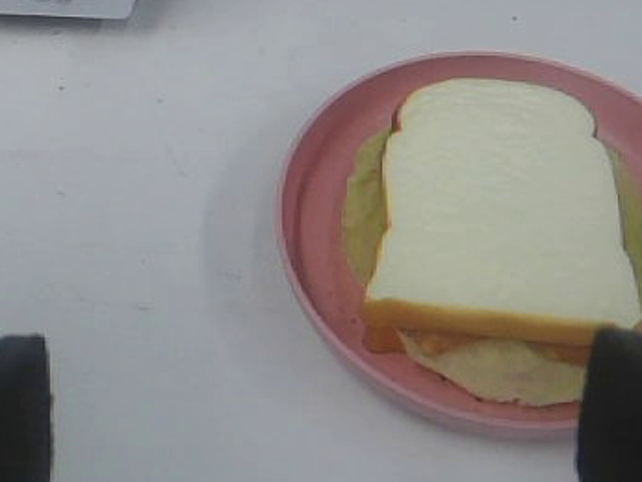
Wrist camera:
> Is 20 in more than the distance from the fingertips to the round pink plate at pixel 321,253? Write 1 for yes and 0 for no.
1
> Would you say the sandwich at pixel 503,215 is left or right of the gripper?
right
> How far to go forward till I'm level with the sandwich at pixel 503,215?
roughly 10.0 in
